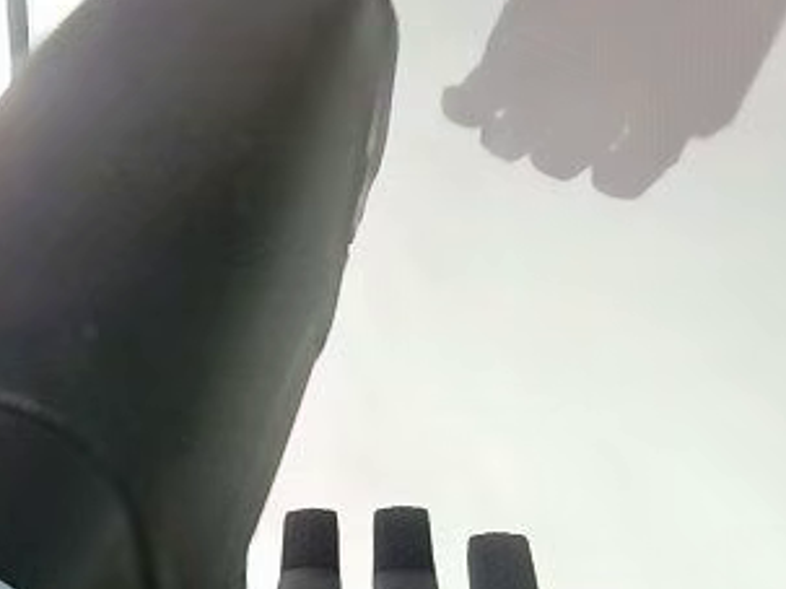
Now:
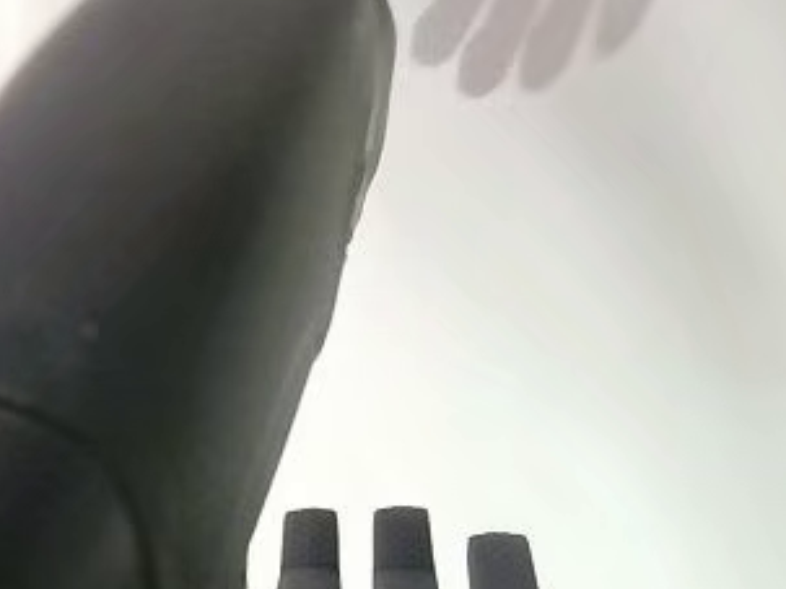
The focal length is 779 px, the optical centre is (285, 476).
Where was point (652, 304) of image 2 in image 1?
out of view
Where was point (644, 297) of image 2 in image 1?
out of view
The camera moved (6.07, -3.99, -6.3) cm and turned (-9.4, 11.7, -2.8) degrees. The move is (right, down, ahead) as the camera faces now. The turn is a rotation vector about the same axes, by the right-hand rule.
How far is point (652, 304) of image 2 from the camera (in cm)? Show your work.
Same point in image 1: out of view, so can't triangulate
Depth ~ 33.9 cm
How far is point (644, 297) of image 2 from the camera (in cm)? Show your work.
Same point in image 1: out of view, so can't triangulate
Depth ~ 34.0 cm
